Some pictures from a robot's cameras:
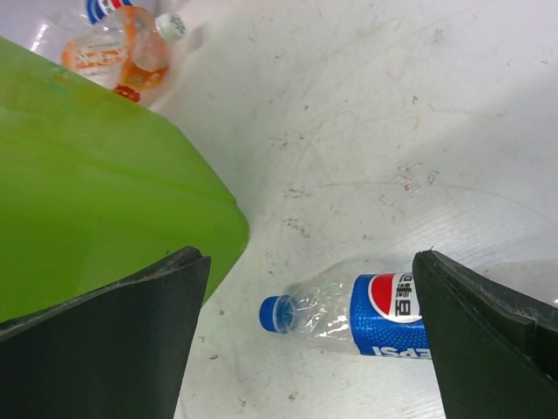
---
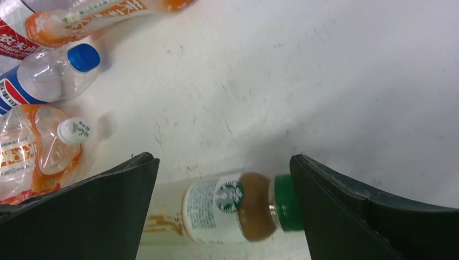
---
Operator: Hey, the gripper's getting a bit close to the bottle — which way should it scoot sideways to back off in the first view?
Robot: right
